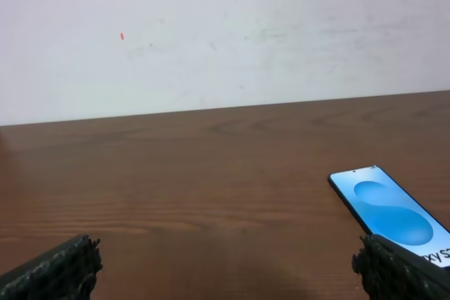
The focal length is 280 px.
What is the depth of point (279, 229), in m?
0.309
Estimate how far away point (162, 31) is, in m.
0.534
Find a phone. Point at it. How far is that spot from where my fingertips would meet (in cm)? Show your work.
Where the fingertips would meet: pixel (222, 251), depth ≈ 9.5 cm
Phone: pixel (390, 215), depth ≈ 30.1 cm
Ahead = object depth − fingertip depth = 30.1 − 9.5 = 20.6 cm
Right of the fingertips ≈ 18.2 cm
Down from the fingertips ≈ 3.5 cm
Total distance = √(ahead² + right² + down²) = √(20.6² + 18.2² + 3.5²) = 27.7 cm
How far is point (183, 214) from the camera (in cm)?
34.1
